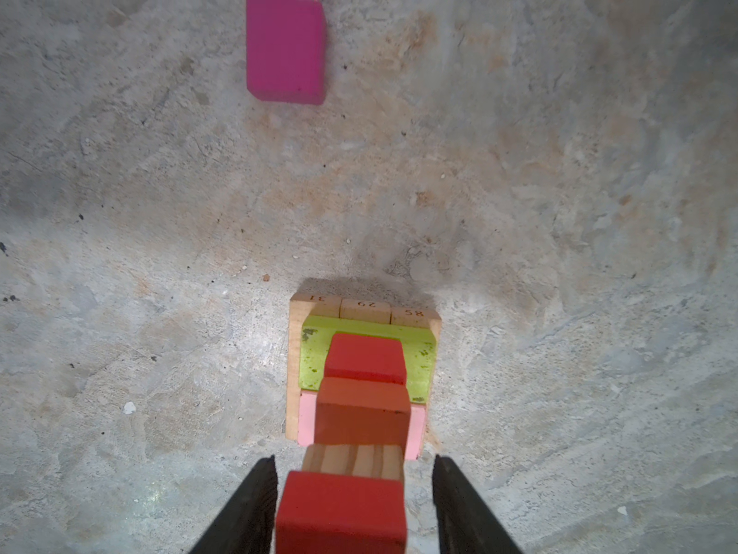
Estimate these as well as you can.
How much farther than the red cube at (341, 513) is the loose magenta cube at (285, 50) from the camera? -> 58mm
the depth at point (618, 103)? -> 146mm
Estimate how far from the lens point (509, 171) is. -> 151mm
i need the depth for point (118, 425) -> 178mm
how far away is point (618, 408) from the camera in this shot -> 175mm
what depth is point (463, 521) at -> 65mm
Depth reading at point (146, 304)? -> 163mm
how far is the red cube at (341, 513) from point (463, 521) in real life -> 28mm
